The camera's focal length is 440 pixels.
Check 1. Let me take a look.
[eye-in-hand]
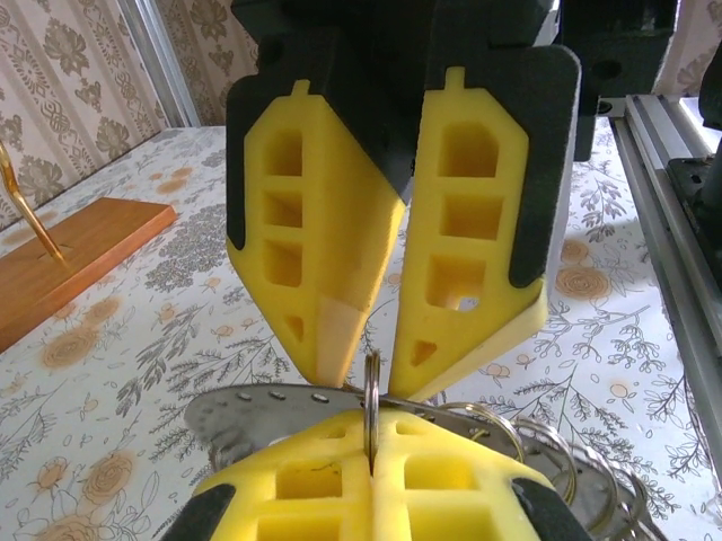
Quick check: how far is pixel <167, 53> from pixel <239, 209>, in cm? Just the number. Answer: 79.7
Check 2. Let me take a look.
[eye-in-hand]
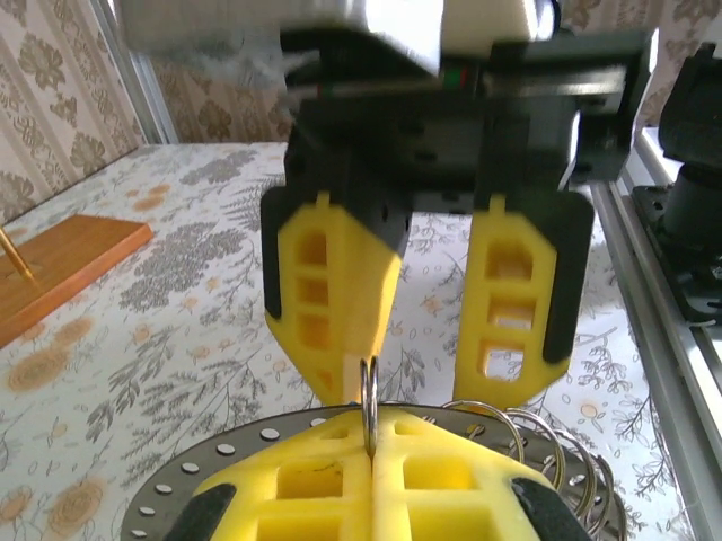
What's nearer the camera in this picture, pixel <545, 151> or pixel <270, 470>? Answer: pixel <270, 470>
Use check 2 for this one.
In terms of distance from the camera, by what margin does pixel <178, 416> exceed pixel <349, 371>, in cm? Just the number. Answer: 16.2
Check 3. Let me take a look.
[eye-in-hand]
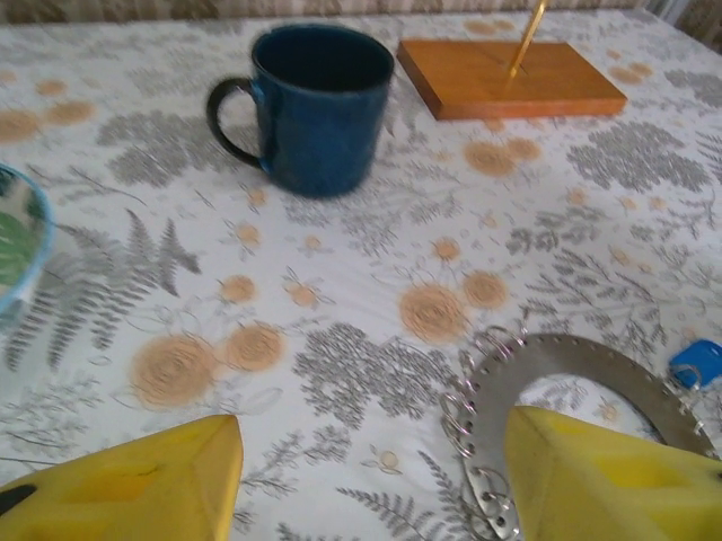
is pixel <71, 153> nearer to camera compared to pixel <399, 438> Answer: No.
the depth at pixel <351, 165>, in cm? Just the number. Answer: 29.4
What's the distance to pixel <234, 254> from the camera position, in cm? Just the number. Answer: 27.2
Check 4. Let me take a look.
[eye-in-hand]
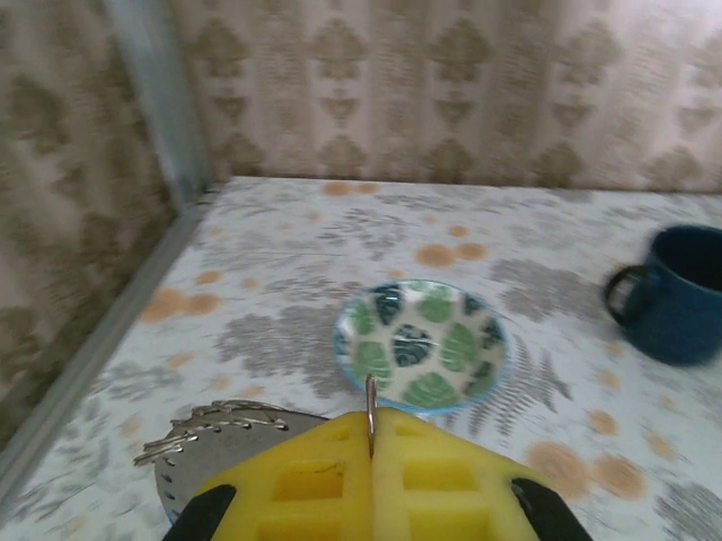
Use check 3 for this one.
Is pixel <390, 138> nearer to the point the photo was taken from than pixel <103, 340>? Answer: No.
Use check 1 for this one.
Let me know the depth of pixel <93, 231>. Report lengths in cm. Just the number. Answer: 46.6
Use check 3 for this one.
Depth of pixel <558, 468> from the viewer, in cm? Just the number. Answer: 6.9
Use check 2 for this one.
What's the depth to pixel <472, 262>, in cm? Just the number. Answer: 10.3
